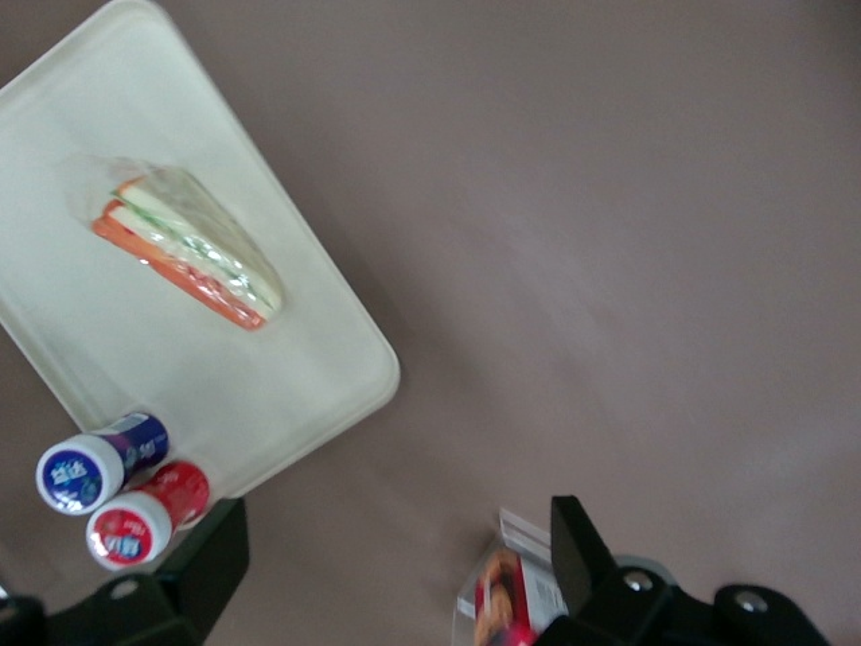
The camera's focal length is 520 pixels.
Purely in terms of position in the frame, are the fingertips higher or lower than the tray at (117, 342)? Lower
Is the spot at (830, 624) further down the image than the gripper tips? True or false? True
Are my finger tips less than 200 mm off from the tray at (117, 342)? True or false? False
